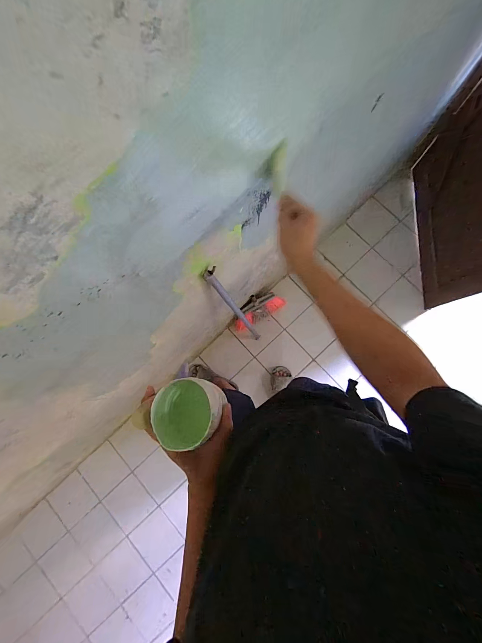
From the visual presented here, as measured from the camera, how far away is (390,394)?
0.389 meters

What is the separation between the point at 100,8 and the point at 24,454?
0.971 m

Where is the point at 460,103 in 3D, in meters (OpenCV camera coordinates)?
(0.901, -0.893, 1.127)

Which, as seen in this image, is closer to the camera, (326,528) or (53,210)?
(53,210)

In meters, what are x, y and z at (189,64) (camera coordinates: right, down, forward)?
(-0.051, -0.253, 0.271)

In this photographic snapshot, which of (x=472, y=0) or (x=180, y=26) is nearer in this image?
(x=180, y=26)

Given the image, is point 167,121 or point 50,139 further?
point 167,121

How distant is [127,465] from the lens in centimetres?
140.1

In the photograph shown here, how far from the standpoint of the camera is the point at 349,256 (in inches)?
58.51

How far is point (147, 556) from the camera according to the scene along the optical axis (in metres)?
1.359

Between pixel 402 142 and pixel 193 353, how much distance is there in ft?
4.303

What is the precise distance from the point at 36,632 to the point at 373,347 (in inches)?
83.19

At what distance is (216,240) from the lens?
2.002 ft

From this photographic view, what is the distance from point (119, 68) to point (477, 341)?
195.0cm

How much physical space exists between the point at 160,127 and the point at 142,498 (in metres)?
1.632

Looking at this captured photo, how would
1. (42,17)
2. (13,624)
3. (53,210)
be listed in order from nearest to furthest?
(42,17), (53,210), (13,624)

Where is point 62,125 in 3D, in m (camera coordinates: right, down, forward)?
(-0.153, -0.167, 0.235)

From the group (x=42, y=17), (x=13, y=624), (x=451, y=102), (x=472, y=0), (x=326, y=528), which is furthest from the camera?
(x=13, y=624)

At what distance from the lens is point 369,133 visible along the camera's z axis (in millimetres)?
1151

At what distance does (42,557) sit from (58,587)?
0.171m

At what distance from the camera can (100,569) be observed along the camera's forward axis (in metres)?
1.381

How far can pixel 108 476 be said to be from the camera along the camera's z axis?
137.6cm

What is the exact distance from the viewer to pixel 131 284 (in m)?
0.503
